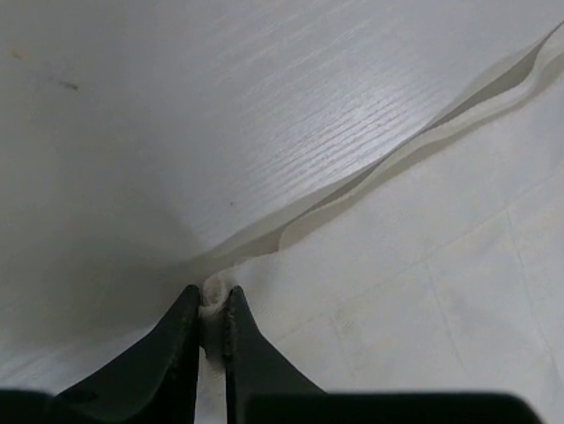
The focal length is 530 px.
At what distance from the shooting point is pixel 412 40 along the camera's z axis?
0.513ft

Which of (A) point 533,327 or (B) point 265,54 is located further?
(A) point 533,327

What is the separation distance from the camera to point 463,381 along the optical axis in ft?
0.725

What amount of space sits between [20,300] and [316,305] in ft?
0.293

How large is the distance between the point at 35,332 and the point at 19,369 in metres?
0.011

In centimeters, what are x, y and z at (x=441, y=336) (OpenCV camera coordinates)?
(6.1, 4.8, 20.6)

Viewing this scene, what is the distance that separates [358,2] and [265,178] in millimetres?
53

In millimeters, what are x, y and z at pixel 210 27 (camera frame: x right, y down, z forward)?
(-17, -45, 128)

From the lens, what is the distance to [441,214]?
0.183 meters

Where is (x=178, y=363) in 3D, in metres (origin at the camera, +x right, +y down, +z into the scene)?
(-0.018, 0.027, 0.090)

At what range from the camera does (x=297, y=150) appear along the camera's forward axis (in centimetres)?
14.9

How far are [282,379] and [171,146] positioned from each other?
0.233 ft

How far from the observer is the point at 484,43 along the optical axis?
0.555 ft

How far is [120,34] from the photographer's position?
11.9 cm

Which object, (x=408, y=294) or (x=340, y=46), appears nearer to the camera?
(x=340, y=46)

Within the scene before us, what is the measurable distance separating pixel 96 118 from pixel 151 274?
1.73 inches

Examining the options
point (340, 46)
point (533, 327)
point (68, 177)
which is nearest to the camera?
point (68, 177)

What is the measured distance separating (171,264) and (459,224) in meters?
0.103

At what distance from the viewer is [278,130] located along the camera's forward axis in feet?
0.475

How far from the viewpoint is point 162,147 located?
0.429ft

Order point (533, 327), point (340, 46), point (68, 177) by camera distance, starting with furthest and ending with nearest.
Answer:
point (533, 327) → point (340, 46) → point (68, 177)

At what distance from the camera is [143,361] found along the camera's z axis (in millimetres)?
88

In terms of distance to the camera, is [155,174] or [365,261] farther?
[365,261]
